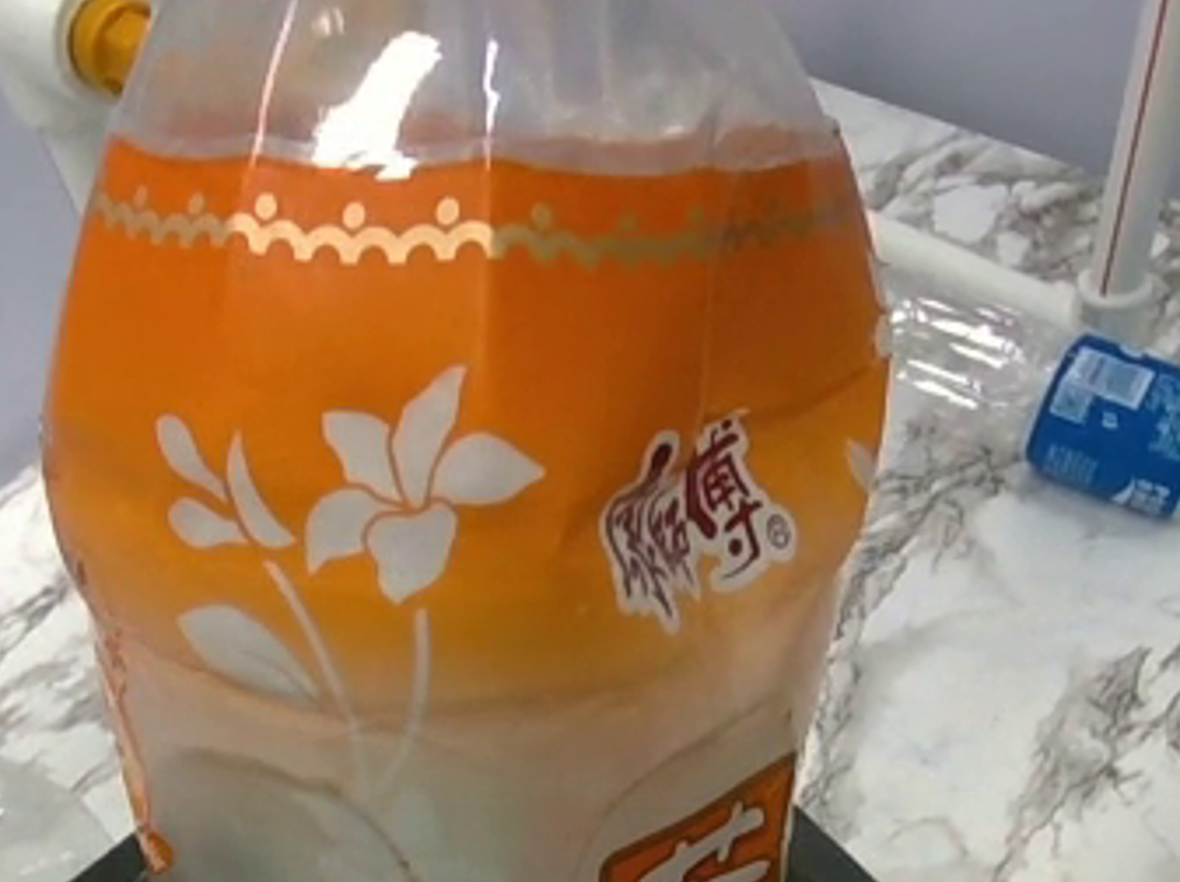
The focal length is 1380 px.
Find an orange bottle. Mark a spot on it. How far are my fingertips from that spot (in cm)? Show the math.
Where the fingertips would meet: at (492, 814), depth: about 14.9 cm
Orange bottle: at (474, 589), depth: about 8.0 cm
Ahead = object depth - fingertip depth = 8.0 - 14.9 = -6.9 cm
Right of the fingertips: about 0.2 cm
Down from the fingertips: about -2.2 cm
Distance = sqrt(ahead^2 + right^2 + down^2) = sqrt((-6.9)^2 + 0.2^2 + (-2.2)^2) = 7.2 cm
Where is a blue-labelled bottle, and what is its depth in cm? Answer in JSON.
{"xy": [1129, 432], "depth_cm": 58.7}
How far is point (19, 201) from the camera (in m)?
0.668
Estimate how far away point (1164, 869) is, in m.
0.512
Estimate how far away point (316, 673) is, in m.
0.083
